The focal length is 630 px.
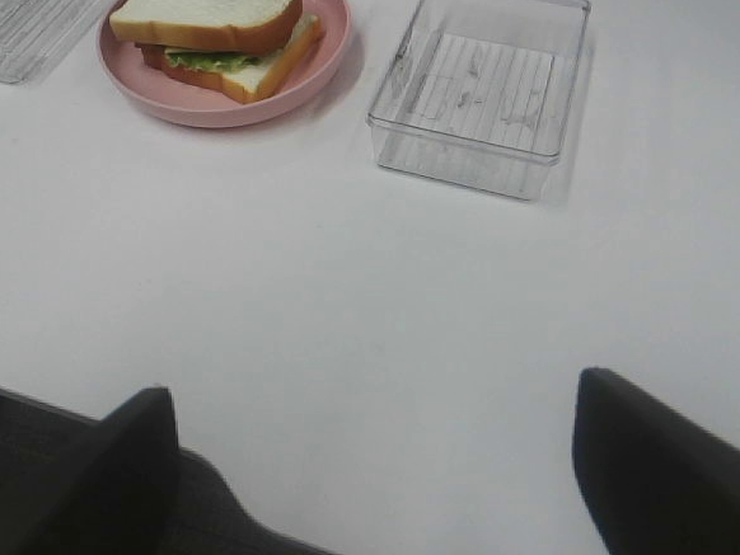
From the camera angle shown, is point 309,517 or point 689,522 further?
point 309,517

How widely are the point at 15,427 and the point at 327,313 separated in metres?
0.19

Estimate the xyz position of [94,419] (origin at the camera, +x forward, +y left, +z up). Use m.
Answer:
(0.364, 0.156, -0.080)

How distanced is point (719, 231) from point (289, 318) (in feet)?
0.97

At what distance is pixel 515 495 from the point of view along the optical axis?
1.111ft

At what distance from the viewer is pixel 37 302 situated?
403 millimetres

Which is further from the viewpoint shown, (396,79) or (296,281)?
(396,79)

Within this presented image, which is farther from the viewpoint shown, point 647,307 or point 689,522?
point 647,307

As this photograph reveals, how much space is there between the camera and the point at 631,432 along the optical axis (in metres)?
0.10

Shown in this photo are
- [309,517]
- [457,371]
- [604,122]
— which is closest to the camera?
[309,517]

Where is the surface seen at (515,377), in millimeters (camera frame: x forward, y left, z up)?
(376, -85, -59)

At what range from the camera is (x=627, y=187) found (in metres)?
0.46

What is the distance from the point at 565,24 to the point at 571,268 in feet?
0.76

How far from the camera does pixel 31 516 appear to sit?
0.08 m

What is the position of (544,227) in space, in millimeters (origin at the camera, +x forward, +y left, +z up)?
(439, -120, 34)

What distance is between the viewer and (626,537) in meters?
0.10

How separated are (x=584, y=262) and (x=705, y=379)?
9.9 centimetres

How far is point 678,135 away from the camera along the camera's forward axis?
48.9 cm

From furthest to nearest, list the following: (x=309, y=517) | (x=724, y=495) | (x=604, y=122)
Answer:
(x=604, y=122)
(x=309, y=517)
(x=724, y=495)

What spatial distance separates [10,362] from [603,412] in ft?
1.22

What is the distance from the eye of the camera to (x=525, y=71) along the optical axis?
53.0 centimetres

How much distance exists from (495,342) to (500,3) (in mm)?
304

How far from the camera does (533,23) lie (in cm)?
53.2
